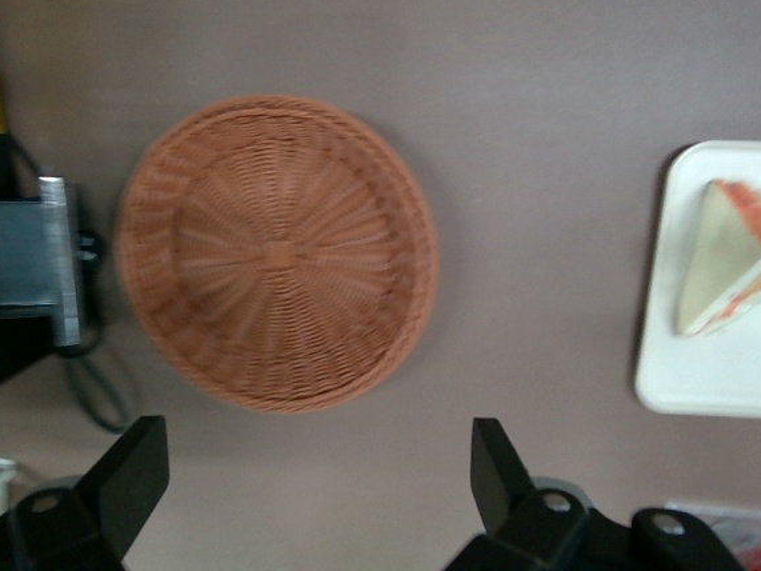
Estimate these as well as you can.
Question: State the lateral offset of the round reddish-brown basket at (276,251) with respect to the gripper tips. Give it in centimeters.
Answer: left: 6.9

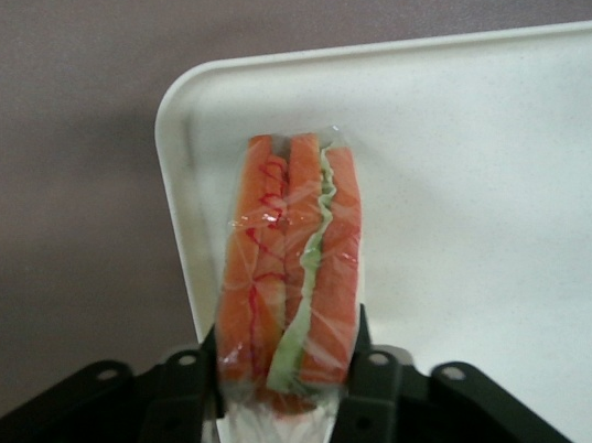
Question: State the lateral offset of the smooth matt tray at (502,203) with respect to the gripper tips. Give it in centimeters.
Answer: right: 9.6

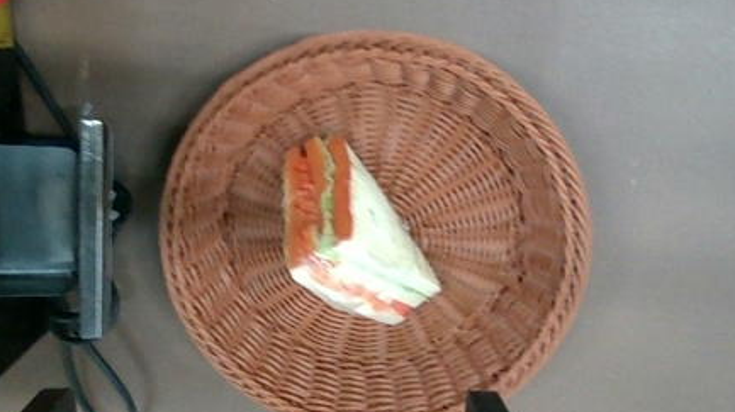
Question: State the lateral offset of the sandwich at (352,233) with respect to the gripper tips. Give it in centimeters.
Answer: right: 2.9

